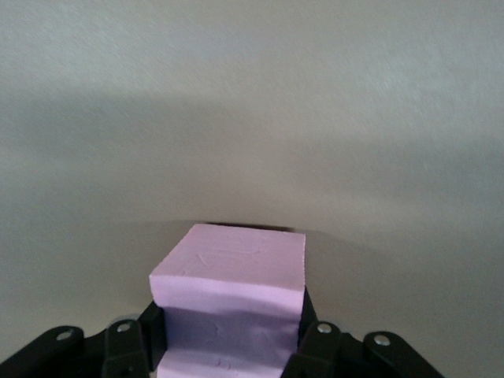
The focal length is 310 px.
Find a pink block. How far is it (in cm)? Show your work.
Position in the image: (228, 287)
Edge pixels: (154, 301), (302, 301)
Span in pixels = 302 - 154 = 148 px
Physical span: about 5.9 cm
Distance = focal length * physical span / span in pixels = 310 * 5.9 / 148 = 12.4 cm
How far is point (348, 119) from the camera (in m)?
0.161
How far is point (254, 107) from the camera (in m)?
0.163
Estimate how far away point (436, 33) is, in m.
0.147
